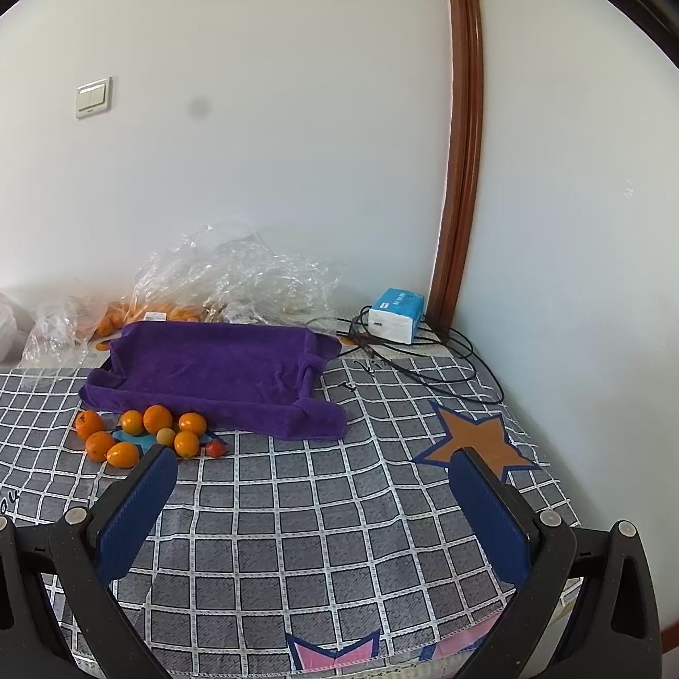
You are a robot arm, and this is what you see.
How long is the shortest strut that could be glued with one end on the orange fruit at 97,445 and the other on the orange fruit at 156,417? 1.7 inches.
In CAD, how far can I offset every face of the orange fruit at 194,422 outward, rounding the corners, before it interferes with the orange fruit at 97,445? 3.4 inches.
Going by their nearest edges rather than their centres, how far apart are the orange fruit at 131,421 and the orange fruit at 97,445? 1.1 inches.
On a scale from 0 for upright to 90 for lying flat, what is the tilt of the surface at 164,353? 87°.
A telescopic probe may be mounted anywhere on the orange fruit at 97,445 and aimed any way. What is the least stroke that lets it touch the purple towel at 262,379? 2.3 inches.
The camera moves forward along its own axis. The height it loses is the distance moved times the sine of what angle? 31°.
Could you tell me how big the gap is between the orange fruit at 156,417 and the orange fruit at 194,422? 0.5 inches.
